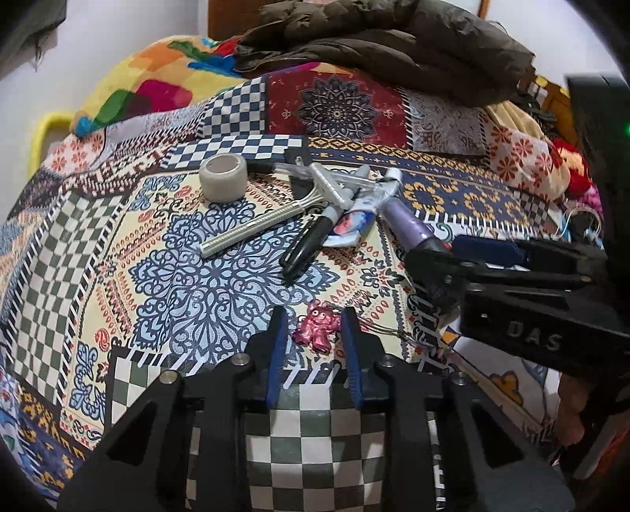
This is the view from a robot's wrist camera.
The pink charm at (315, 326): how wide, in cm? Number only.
1.8

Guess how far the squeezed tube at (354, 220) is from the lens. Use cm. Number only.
16.2

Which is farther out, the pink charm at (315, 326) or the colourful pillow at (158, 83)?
colourful pillow

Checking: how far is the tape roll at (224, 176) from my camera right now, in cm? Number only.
15.7

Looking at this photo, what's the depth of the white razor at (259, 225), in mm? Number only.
155

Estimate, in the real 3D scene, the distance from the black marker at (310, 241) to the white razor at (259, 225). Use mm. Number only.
36

